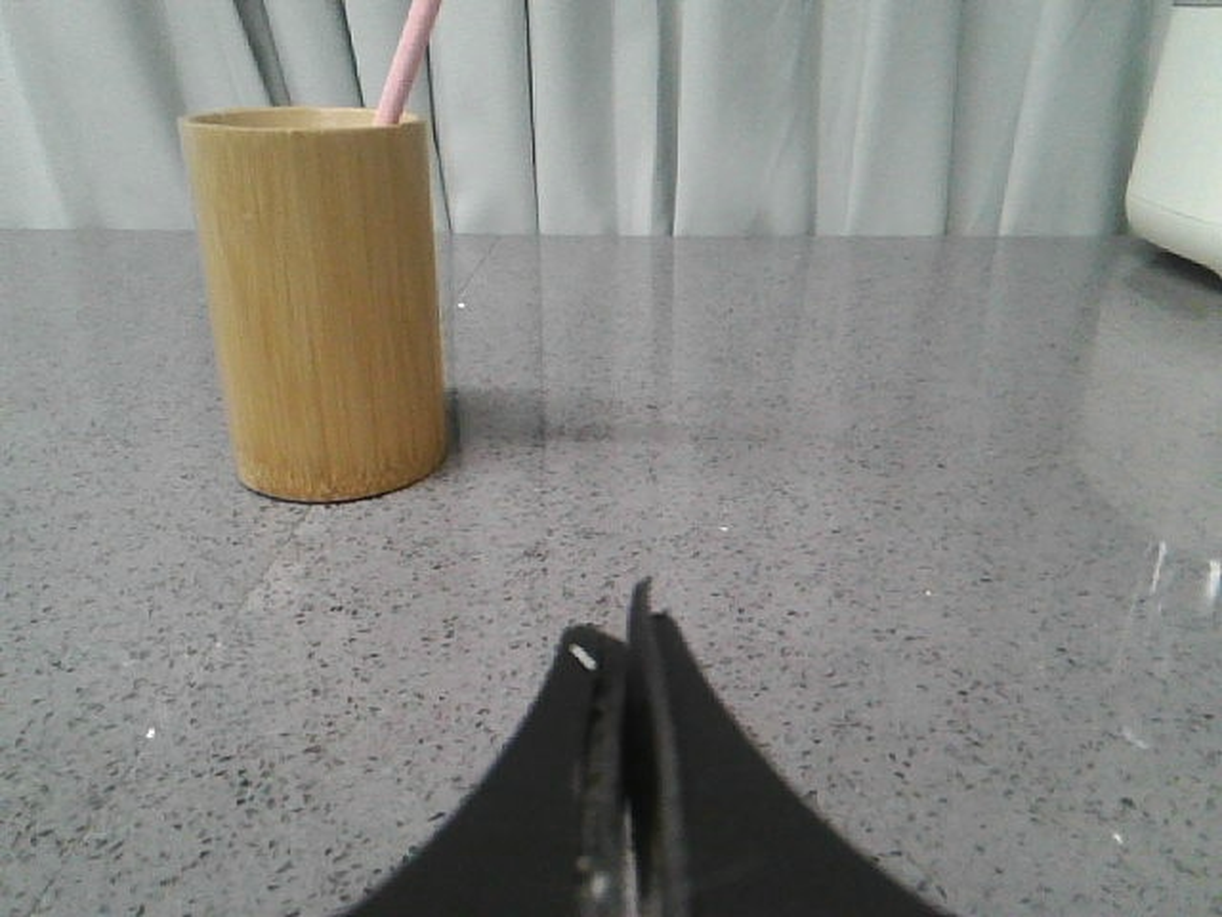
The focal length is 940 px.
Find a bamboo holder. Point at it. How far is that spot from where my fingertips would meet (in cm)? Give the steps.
Where the fingertips would meet: at (629, 694), depth ≈ 11.7 cm
Bamboo holder: at (312, 195), depth ≈ 30.0 cm
Ahead = object depth - fingertip depth = 30.0 - 11.7 = 18.3 cm
Right of the fingertips ≈ -9.6 cm
Down from the fingertips ≈ -10.8 cm
Distance = √(ahead² + right² + down²) = √(18.3² + (-9.6)² + (-10.8)²) = 23.3 cm
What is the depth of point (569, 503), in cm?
34.4
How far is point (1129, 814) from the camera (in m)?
0.210
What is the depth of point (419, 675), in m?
0.255
